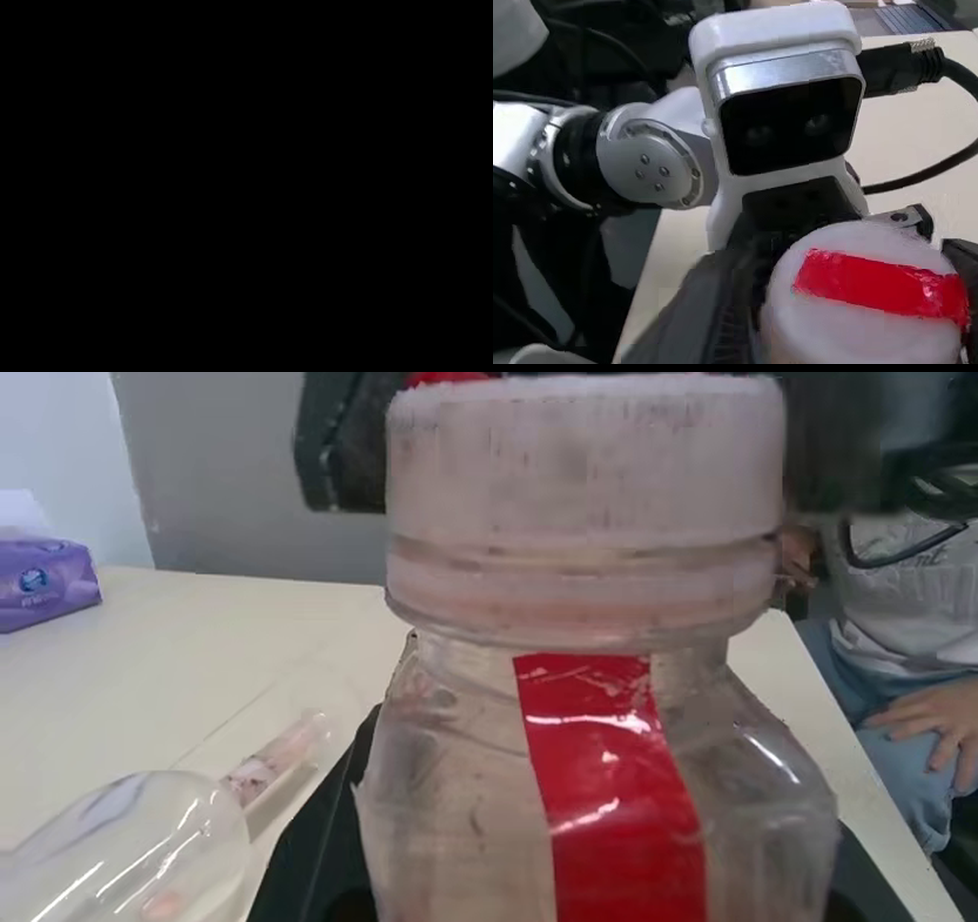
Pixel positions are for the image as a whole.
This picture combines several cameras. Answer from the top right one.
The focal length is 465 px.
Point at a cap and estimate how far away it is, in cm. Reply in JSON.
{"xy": [861, 305], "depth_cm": 8.5}
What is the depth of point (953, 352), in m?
0.082
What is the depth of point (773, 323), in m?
0.087
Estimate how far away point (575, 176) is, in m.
0.268
